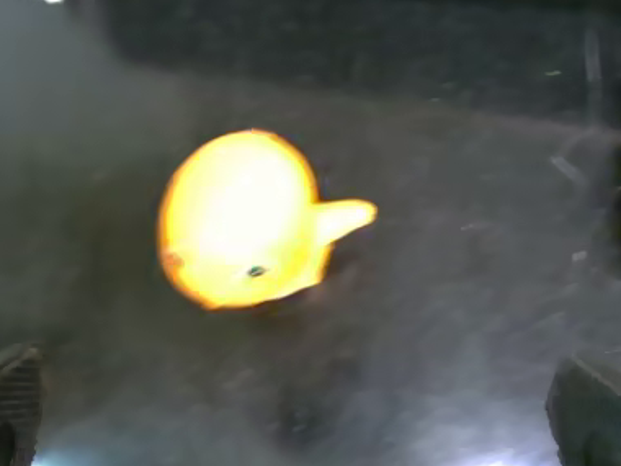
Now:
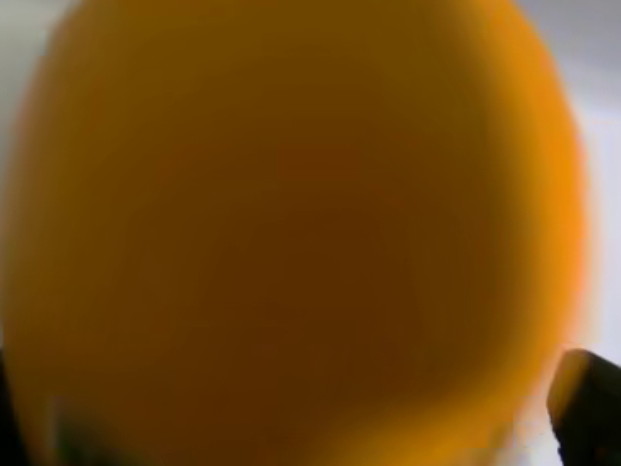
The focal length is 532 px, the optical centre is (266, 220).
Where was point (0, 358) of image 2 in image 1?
on the gripper
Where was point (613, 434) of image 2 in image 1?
on the gripper
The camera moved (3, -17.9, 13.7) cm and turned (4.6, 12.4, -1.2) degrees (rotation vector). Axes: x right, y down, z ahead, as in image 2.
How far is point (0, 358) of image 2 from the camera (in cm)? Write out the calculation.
Match in image 1: it moves with the camera, so can't triangulate
Estimated depth ≈ 9.1 cm
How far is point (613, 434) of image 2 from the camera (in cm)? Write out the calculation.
Match in image 1: it moves with the camera, so can't triangulate
Estimated depth ≈ 7.9 cm
